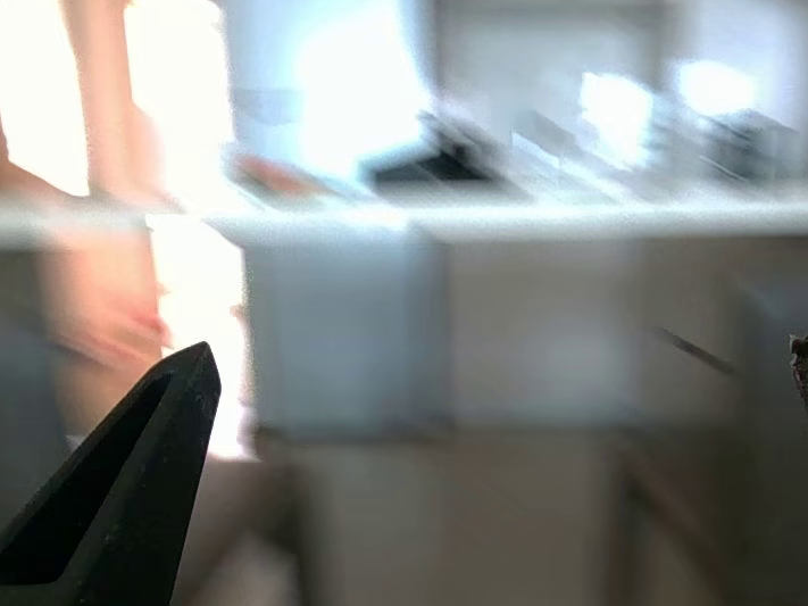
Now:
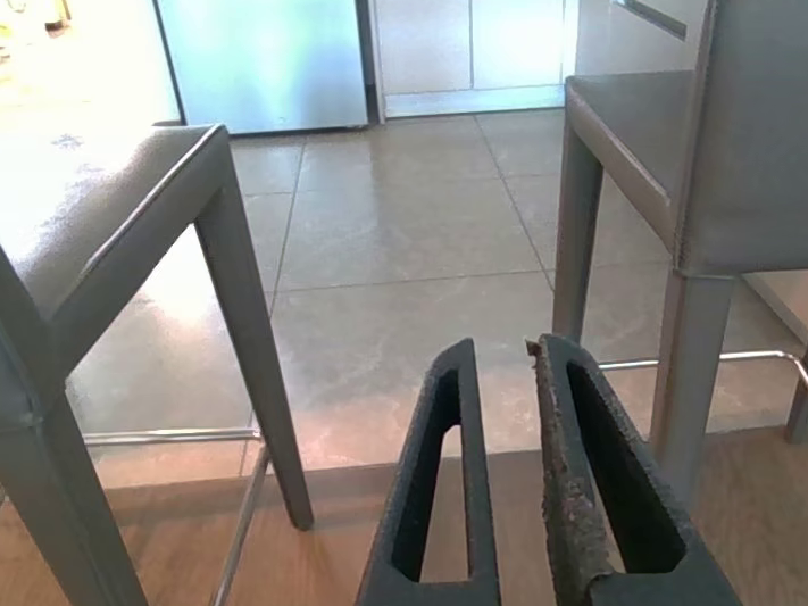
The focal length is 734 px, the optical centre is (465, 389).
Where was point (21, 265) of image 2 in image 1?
hidden
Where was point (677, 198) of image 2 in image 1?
[719, 554]
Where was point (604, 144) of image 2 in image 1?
[653, 490]
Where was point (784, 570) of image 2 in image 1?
out of view
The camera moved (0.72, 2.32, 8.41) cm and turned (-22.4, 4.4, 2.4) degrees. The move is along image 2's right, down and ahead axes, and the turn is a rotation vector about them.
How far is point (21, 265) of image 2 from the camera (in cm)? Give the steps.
In image 1: hidden, so can't triangulate
Estimated depth ≈ 47.5 cm
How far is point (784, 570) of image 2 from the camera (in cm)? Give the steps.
In image 1: out of view, so can't triangulate
Estimated depth ≈ 95.1 cm
